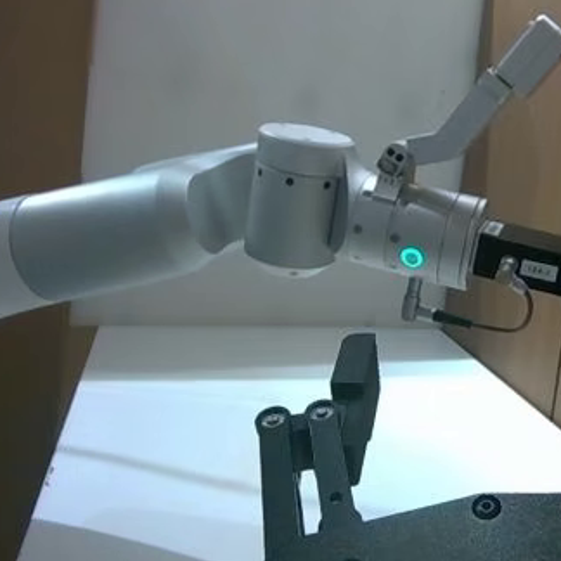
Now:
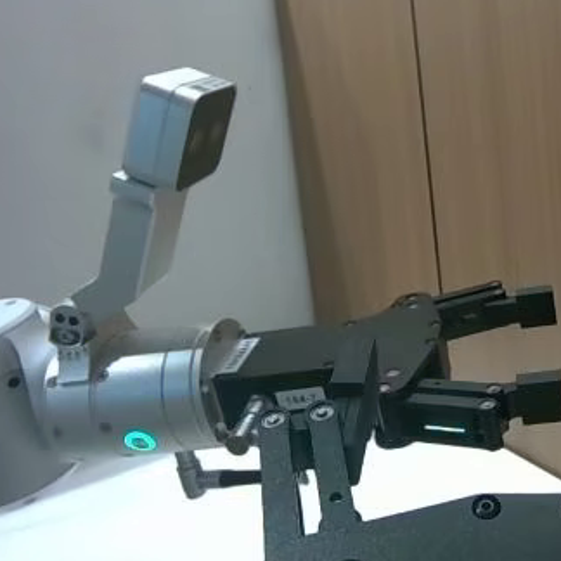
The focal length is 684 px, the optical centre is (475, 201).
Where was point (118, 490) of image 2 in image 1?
[259, 389]
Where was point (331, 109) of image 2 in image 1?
[508, 123]
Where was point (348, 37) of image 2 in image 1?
hidden
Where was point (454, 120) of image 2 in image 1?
out of view
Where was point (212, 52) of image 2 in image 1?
[419, 54]
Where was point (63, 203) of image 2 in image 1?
hidden
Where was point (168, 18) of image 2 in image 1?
[393, 18]
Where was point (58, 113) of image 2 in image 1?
[289, 76]
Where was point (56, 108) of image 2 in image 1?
[289, 71]
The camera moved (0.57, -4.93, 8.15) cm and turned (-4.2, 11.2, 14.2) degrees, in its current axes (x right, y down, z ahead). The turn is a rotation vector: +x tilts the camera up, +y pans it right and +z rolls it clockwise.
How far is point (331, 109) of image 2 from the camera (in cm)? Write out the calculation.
Same point in image 1: (508, 123)
Lens distortion: small
Without the rotation = (508, 123) rotated by (4.2, -11.2, -14.2) degrees = (347, 82)
Parallax in y = 82 - 109 = -27 px
Pixels from centre = 82 - 201 = -119 px
Depth = (focal length * move down - pixels from centre * move ahead) / parallax = (684 * (-4.93) - (-119) * 8.15) / (-27) = (-3372.12 - (-969.85)) / (-27) = -2402.27 / (-27) = 89.0 cm
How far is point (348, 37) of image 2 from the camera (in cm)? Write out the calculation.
Same point in image 1: hidden, so can't triangulate
Depth by eye ≈ 80.4 cm
